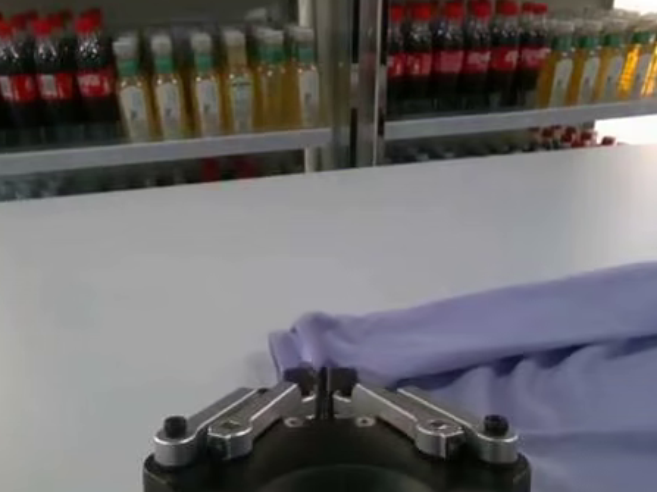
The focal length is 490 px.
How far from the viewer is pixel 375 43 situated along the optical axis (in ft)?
3.00

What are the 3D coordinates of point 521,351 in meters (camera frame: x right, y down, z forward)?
(0.103, 0.057, 0.268)

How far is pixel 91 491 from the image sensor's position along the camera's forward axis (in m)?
0.19

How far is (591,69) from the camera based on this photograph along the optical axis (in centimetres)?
122.1

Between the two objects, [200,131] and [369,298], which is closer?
[369,298]

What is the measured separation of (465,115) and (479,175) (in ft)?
2.20

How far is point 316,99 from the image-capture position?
41.06 inches

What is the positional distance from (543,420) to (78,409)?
0.22 meters

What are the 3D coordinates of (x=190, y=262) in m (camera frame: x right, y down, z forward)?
(-0.106, 0.012, 0.363)

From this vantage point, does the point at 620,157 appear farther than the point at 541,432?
Yes

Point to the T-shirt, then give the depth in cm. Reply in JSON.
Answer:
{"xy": [584, 347], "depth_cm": 27.5}

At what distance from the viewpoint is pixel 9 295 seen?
1.035 feet

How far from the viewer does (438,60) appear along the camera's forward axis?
1.11 meters

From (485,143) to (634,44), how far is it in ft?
1.34

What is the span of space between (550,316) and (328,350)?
12.7 centimetres

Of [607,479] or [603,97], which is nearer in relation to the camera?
[607,479]

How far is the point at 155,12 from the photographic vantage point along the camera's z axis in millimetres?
1197

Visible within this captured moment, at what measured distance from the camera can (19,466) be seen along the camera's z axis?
19.8cm
